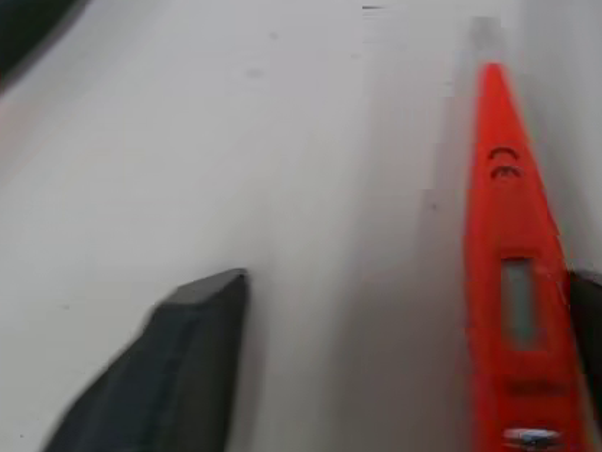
estimated 3D distance, the short orange screwdriver @ (514,331) to point (263,39):
9 cm
real distance point (270,338) to point (425,256):
3 cm
camera-to-point (425,256) distance:
11 cm
the short orange screwdriver @ (514,331) z distance from camera:
9 cm
